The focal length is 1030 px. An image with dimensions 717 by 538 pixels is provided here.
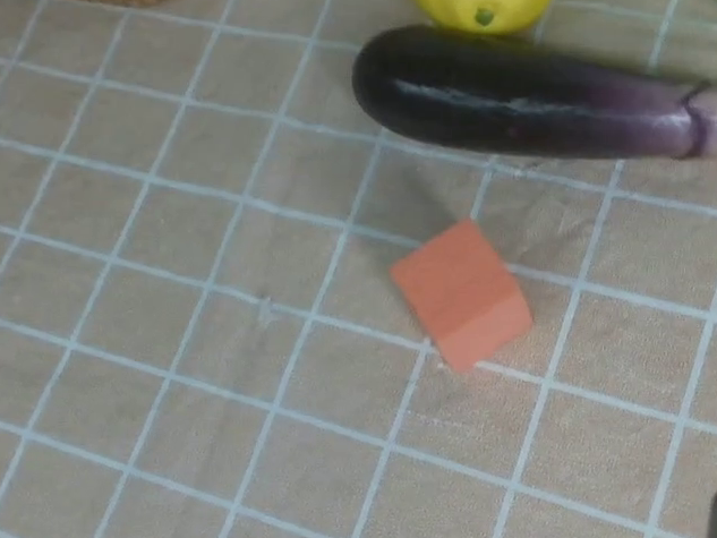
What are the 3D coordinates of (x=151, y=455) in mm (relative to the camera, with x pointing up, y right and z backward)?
(-72, -80, -395)

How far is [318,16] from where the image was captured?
0.459 metres

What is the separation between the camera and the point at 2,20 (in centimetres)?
50.5

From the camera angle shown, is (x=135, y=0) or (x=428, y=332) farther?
(x=135, y=0)

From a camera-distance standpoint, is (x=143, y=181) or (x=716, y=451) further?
(x=143, y=181)

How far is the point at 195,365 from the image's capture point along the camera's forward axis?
15.96 inches

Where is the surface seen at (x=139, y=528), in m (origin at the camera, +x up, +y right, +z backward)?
(-0.097, -0.082, -0.384)

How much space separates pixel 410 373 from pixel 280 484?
6.3cm

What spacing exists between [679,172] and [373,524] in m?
0.174

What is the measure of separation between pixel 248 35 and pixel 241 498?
0.207m

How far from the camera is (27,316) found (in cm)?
43.5

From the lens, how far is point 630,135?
0.372 m

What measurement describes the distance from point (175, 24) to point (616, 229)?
0.737ft

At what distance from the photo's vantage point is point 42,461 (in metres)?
0.406

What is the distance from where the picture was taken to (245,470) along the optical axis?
1.254 ft

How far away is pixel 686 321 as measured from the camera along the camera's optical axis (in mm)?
362

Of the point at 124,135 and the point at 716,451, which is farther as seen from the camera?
the point at 124,135

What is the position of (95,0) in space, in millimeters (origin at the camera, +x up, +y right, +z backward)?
(125, -122, -492)

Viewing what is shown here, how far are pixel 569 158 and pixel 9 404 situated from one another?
0.244 meters

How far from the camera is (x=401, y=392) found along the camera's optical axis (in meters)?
0.379
